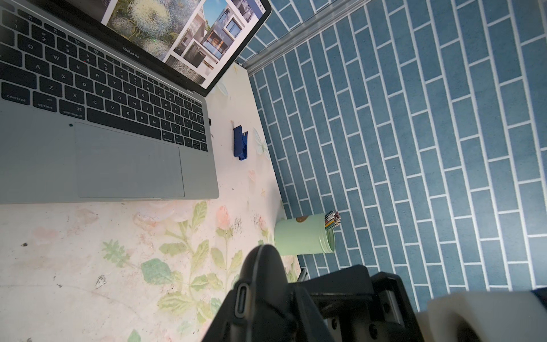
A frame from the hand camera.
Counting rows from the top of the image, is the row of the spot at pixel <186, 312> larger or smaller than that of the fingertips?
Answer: larger
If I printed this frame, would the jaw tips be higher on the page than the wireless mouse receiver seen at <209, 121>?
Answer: no
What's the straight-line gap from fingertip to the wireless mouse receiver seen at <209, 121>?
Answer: approximately 15.7 in
